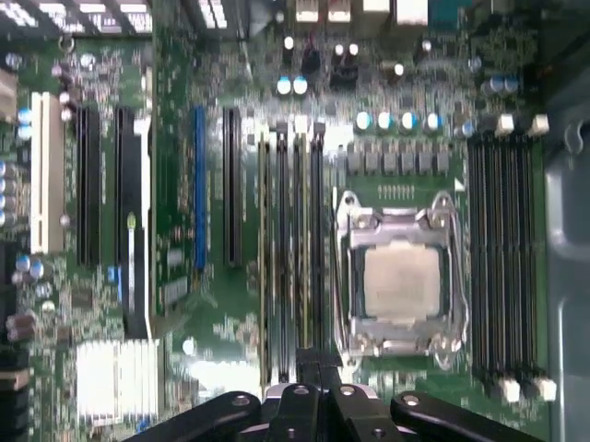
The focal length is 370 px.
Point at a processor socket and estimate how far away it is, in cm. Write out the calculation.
Pixel: (398, 290)
Edges: (401, 208), (401, 354)
Apparent size = 354 - 208 = 146 px
Real size ≈ 8.4 cm
Distance = focal length · real size / apparent size = 370 · 8.4 / 146 = 21.3 cm
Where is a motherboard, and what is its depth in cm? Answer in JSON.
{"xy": [224, 206], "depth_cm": 20.9}
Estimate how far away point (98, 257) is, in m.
0.207
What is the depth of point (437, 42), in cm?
21.8
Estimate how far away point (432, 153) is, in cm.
21.5
